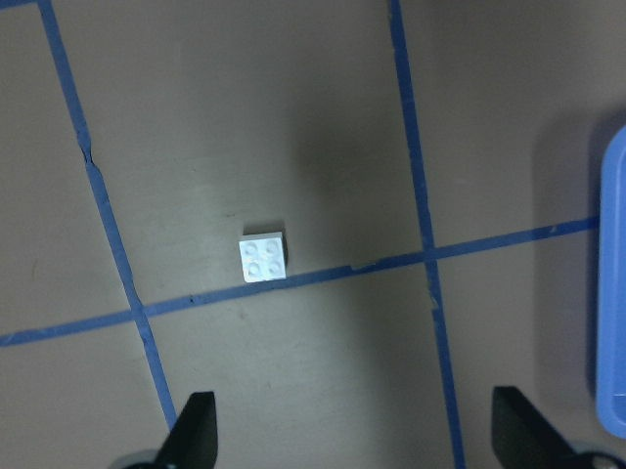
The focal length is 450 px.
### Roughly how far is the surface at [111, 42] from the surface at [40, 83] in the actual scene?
6.1 centimeters.

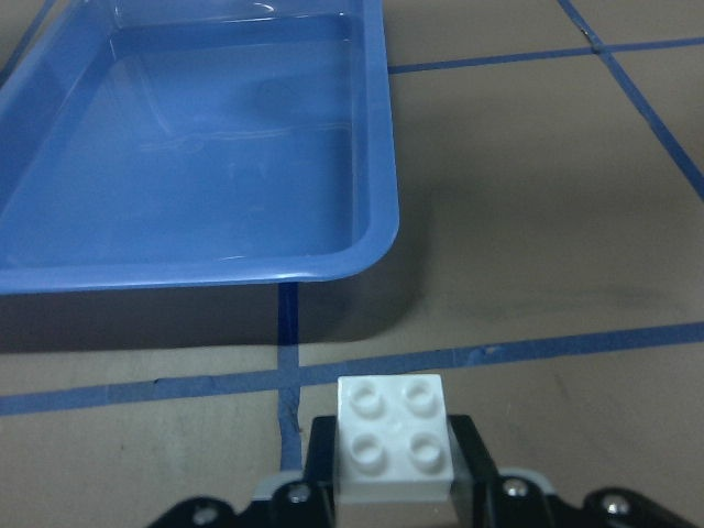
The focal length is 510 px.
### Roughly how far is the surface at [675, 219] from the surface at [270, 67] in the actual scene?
30.1 centimeters.

